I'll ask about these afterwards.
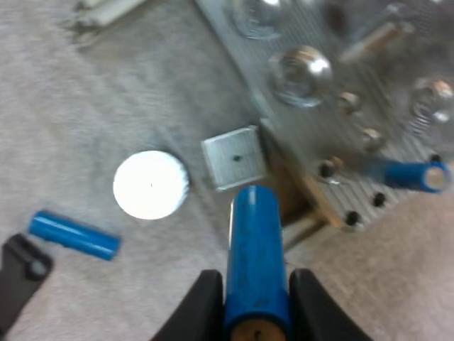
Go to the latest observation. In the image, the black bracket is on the left.
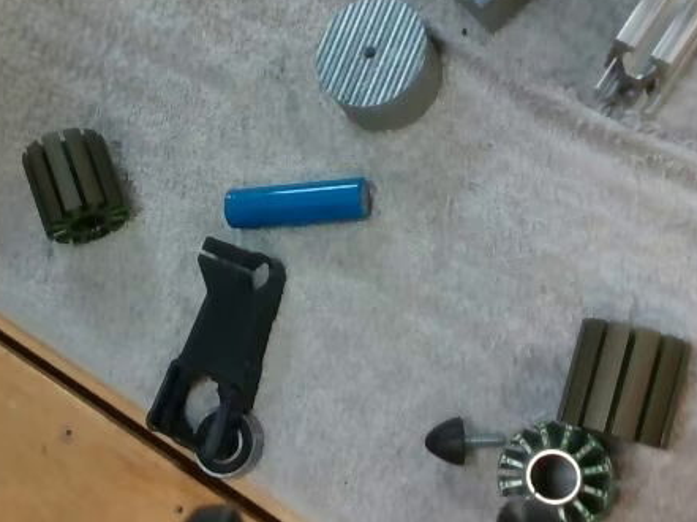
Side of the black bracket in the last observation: left.
